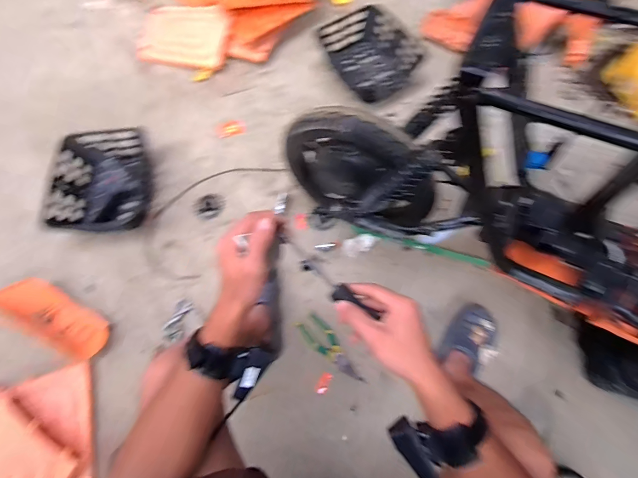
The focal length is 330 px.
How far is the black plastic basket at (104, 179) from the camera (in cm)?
98.4
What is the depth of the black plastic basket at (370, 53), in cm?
113.9
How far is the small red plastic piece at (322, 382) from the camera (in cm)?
82.0
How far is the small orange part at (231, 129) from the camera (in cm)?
112.5
